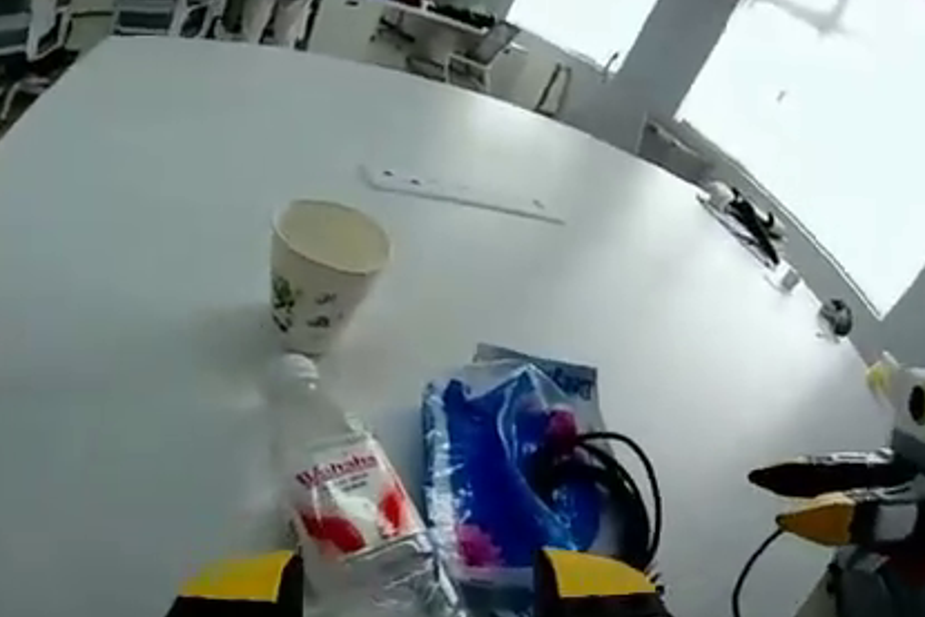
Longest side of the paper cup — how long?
Approx. 0.088 m
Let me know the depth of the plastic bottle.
Approx. 0.184 m
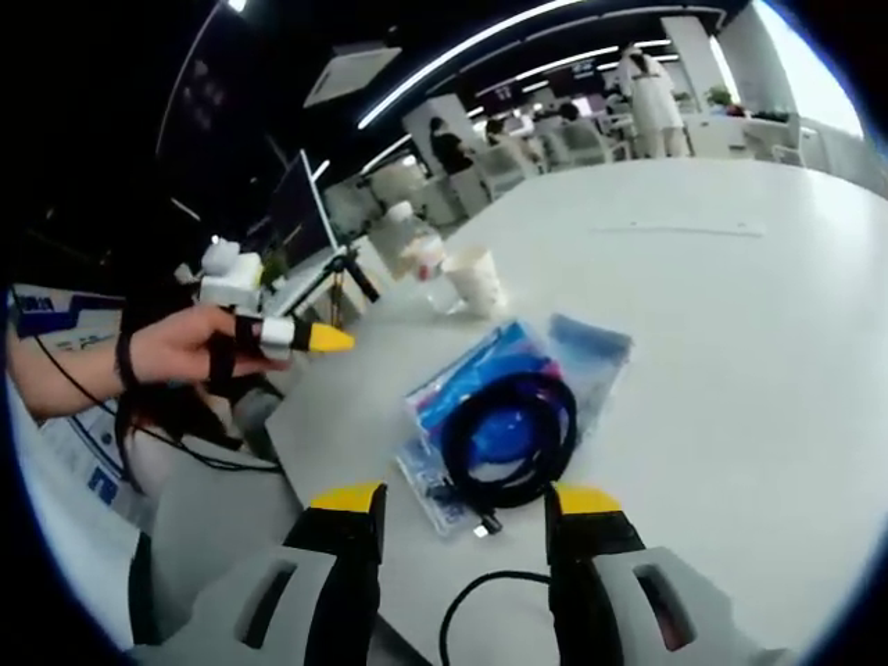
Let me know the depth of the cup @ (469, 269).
Approx. 0.334 m
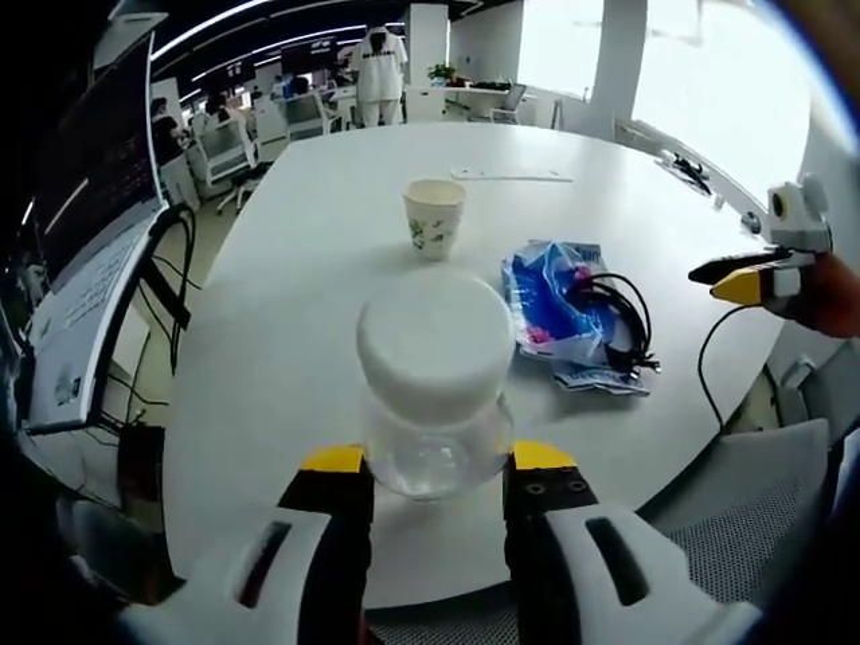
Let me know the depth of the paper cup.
Approx. 0.300 m
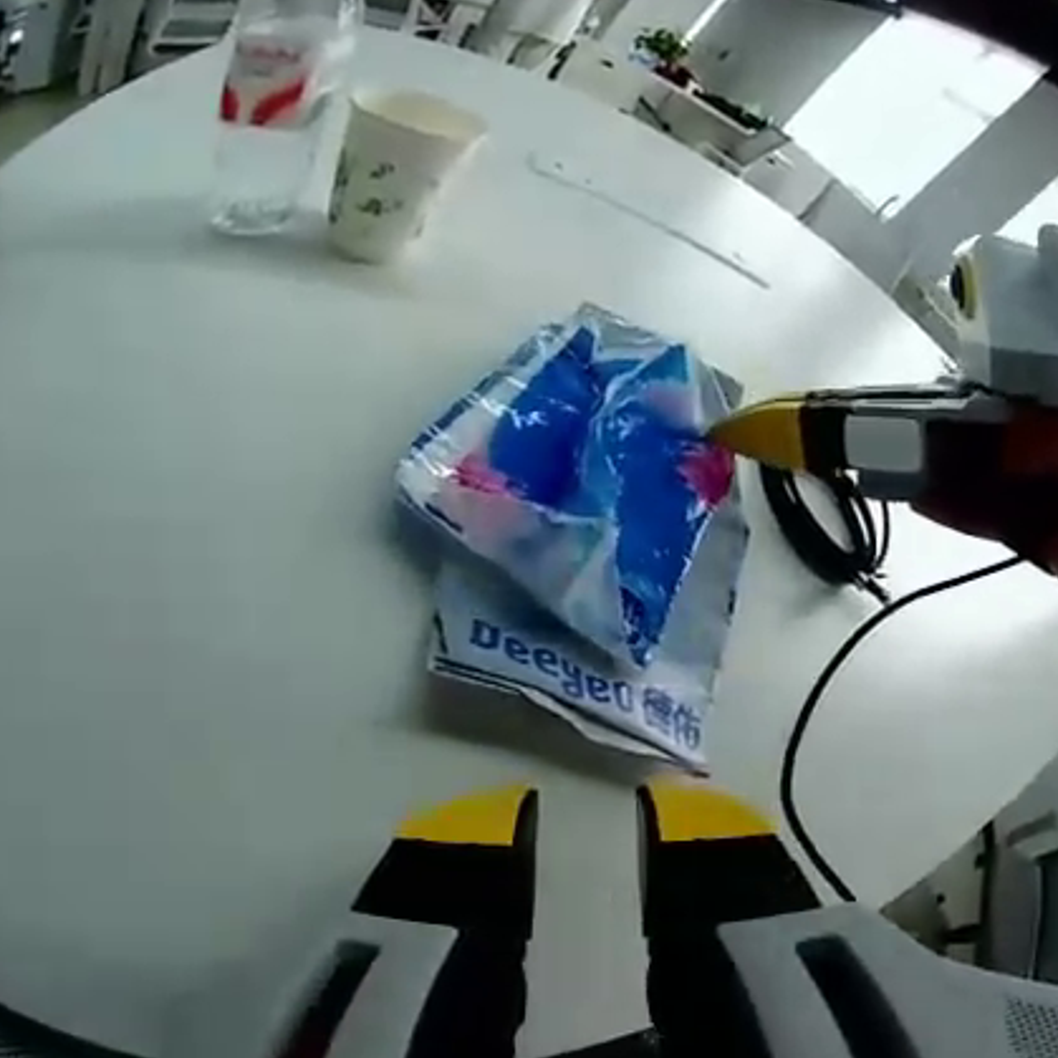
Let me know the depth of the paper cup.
Approx. 0.164 m
